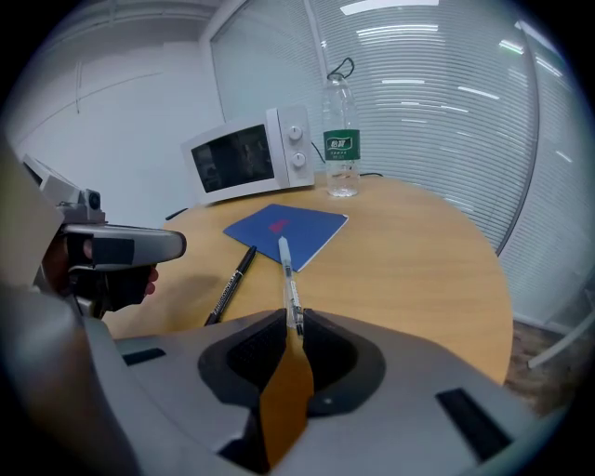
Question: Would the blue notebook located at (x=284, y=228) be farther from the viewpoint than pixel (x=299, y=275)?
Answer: yep

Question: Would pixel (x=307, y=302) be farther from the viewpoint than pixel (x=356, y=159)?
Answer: nope

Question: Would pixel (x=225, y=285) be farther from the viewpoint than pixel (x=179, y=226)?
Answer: nope

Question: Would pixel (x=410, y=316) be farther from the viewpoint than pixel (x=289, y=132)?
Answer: nope

